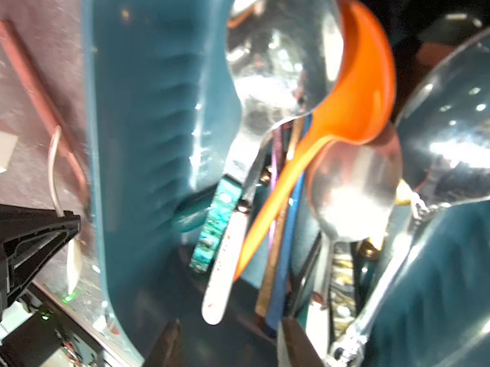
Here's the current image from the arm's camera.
> left/right + up/down from the gripper axis to the orange spoon at [350, 116]
Roughly is fine.
Right 4 cm, then up 5 cm.
> gripper axis vs the metal spoon at [354, 174]: inside 3 cm? Write 1 for yes and 0 for no.
0
> Compute the depth of the orange spoon at [350, 116] in camera coordinates. Roughly is fine.
Around 11 cm.
> Along the gripper's forward direction, how far do the fingertips have left to the metal spoon at [354, 174]? Roughly is fine.
Around 4 cm.
